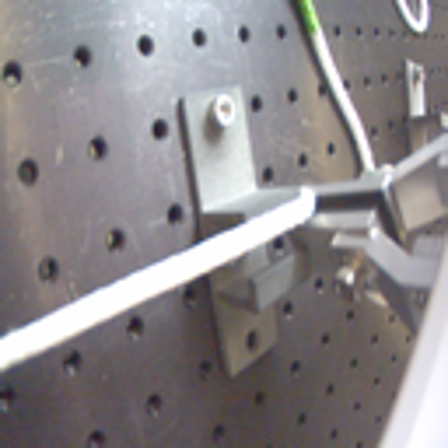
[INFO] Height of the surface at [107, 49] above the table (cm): 0.0
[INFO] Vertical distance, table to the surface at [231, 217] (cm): 2.1
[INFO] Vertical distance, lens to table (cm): 11.9
